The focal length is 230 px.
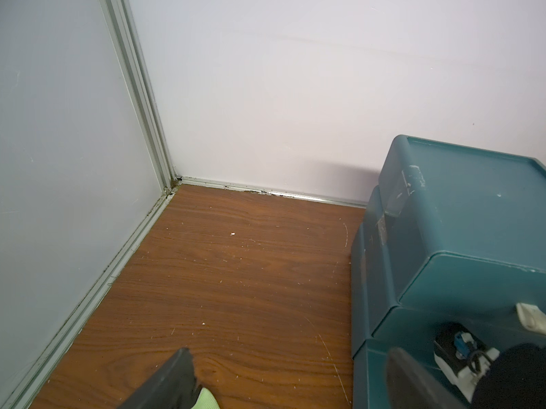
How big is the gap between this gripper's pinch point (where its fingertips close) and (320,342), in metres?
0.27

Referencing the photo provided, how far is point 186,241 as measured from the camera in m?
0.46

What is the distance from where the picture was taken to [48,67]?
0.33 m

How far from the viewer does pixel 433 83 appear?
40.8 cm

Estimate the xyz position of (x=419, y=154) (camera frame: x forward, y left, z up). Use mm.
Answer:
(271, -178, 55)

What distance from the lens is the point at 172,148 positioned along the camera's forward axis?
0.59 m

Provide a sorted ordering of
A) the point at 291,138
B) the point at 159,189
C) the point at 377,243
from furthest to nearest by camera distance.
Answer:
the point at 159,189 > the point at 291,138 > the point at 377,243

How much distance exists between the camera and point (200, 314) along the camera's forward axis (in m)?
0.35

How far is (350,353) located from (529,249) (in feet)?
0.78

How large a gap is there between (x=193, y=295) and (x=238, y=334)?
98mm

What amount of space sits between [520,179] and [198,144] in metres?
0.57

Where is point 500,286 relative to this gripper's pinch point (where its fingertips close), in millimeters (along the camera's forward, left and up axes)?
(74, -174, -3)

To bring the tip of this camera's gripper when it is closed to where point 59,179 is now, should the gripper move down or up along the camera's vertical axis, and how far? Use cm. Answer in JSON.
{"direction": "up", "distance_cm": 8.9}

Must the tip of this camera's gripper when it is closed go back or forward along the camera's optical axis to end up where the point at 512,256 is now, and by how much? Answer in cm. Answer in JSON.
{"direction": "forward", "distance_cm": 7.1}

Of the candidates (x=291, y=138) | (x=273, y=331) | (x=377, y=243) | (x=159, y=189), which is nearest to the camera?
(x=377, y=243)

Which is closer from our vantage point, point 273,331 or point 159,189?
point 273,331

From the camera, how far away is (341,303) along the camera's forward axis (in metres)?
0.37

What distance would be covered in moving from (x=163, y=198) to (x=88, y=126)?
0.20 meters

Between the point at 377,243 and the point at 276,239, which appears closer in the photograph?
the point at 377,243

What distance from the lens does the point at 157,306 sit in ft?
1.17

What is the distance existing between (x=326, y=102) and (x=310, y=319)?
380 millimetres

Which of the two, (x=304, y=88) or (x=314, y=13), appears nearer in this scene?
(x=314, y=13)

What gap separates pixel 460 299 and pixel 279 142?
1.405ft

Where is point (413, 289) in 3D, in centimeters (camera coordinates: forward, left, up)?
(19.0, -12.4, -7.0)

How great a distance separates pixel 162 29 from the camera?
44.9 cm

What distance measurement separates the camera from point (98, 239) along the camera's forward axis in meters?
0.42

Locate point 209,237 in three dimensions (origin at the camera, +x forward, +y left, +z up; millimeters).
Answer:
(463, 125, -64)
